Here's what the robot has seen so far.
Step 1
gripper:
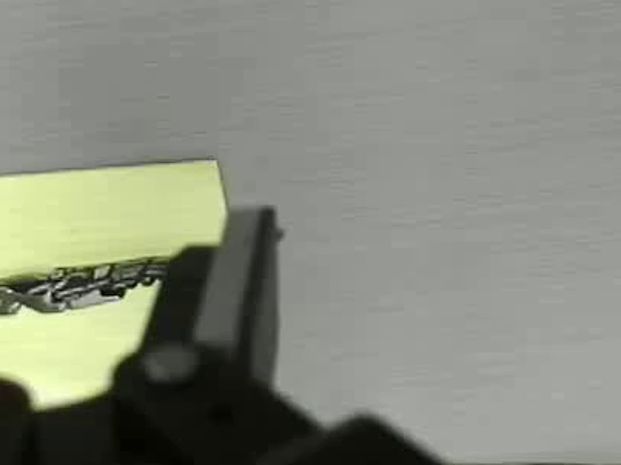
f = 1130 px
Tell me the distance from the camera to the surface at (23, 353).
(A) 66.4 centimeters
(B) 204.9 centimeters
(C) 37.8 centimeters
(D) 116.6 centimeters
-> A
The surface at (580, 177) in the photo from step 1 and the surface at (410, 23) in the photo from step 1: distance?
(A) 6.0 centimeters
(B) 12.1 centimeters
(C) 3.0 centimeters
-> B
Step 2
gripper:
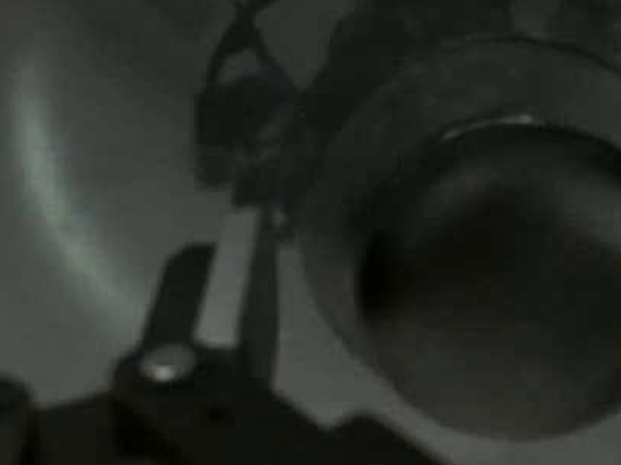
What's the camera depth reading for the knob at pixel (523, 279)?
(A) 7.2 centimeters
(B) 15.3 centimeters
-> B
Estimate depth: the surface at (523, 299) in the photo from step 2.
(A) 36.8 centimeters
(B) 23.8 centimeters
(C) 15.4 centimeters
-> C
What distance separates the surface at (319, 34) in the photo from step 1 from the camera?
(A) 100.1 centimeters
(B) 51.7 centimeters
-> B
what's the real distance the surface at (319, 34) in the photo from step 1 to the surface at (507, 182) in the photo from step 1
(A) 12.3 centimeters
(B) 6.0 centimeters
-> A
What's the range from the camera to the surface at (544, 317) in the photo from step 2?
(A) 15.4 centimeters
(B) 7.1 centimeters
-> A
